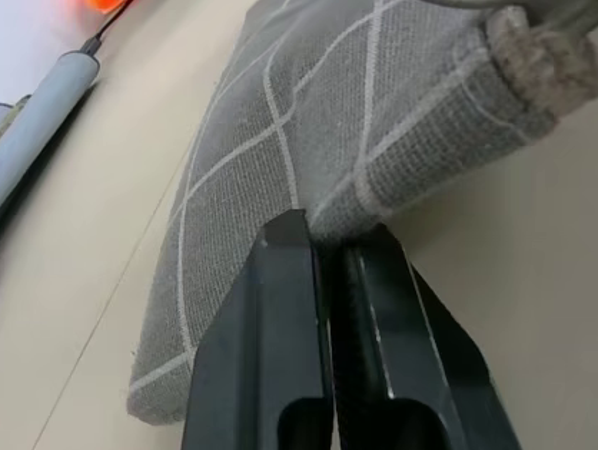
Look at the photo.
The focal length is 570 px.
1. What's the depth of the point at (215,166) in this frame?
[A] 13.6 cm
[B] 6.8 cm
A
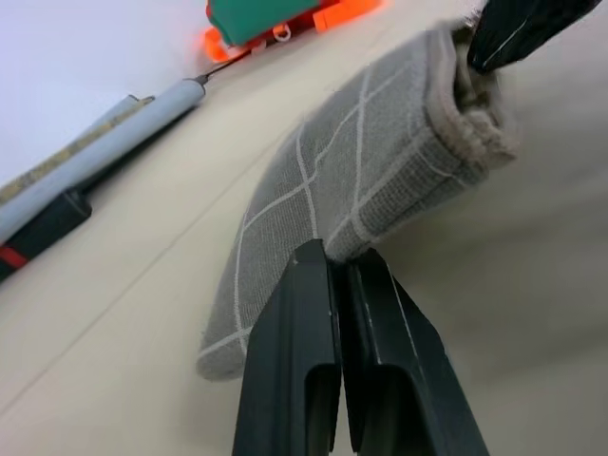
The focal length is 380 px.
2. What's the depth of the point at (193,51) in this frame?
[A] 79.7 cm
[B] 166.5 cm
A
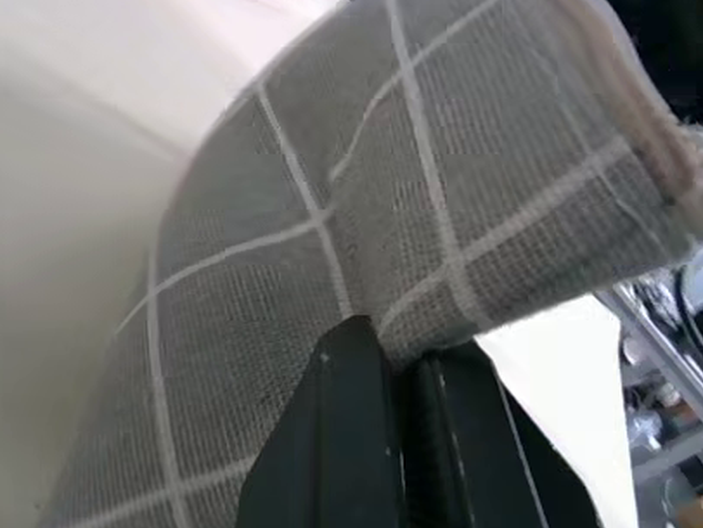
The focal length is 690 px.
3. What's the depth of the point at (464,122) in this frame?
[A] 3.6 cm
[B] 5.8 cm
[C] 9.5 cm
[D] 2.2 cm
C
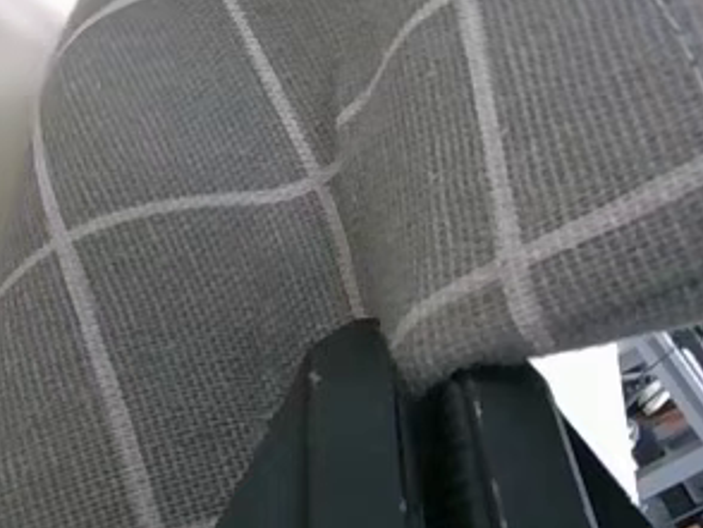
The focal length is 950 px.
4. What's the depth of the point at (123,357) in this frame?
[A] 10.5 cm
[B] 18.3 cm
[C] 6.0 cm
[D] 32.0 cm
A
